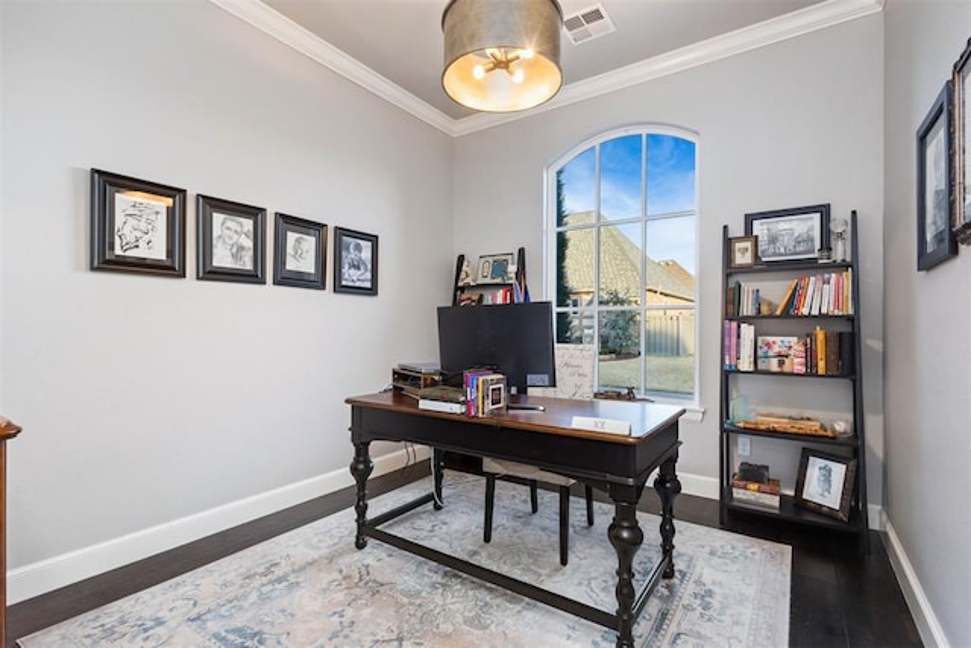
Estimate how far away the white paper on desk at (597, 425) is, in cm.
162.1
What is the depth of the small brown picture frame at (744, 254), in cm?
292.6
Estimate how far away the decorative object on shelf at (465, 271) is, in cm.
420.5
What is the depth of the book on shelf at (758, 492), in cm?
277.7
